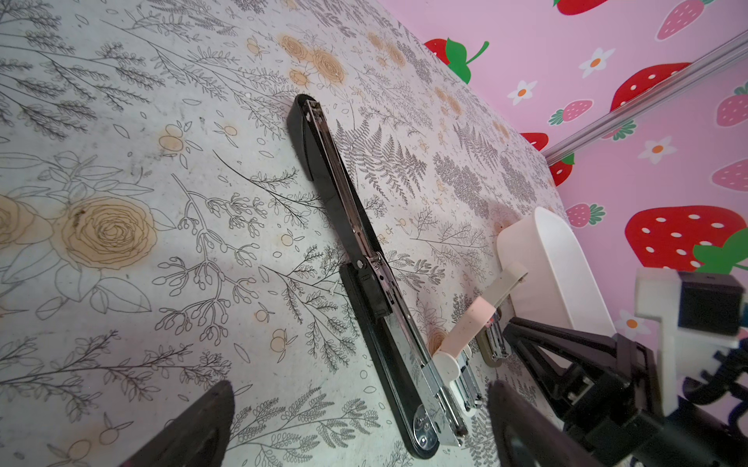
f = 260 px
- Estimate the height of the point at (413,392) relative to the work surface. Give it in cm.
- It's 1.6 cm up.
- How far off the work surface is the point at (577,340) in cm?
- Its height is 8.8 cm.
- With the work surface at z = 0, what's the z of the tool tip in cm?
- The drop is 9.0 cm.
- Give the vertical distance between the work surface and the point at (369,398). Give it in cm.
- It's 0.0 cm up.
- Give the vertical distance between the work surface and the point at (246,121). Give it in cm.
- It's 0.0 cm up.
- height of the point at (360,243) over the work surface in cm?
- Its height is 2.7 cm.
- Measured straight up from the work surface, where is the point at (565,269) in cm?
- Its height is 3.9 cm.
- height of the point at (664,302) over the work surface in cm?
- Its height is 15.2 cm.
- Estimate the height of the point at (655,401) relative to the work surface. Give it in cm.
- It's 12.5 cm up.
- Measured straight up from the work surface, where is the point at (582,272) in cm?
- Its height is 5.9 cm.
